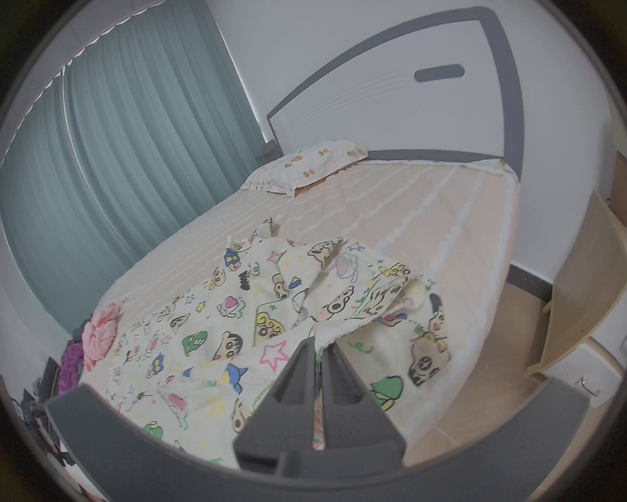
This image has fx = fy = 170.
### Work out how far pixel (x=299, y=201) is from the camera's viewpoint. Tell me briefly.
488 mm.

### Work out how far pixel (x=339, y=316) is from the camera's viewpoint. Tell me briefly.
176 mm.

### Work out how far pixel (x=229, y=128) is from the camera's viewpoint. Tell me briefly.
1243 mm.

### Work out how far pixel (x=248, y=209) is from the camera's viewpoint. Tell me briefly.
642 mm.

### Work out how far pixel (x=447, y=371) is from the camera's viewpoint. Tell me briefly.
101 mm.

### Work out how far pixel (x=328, y=210) is from the camera's viewpoint. Tell me briefly.
377 mm.

### What is the Euclidean distance between pixel (x=229, y=128) and pixel (x=248, y=209)? Tell me briefly.
About 1240 mm.

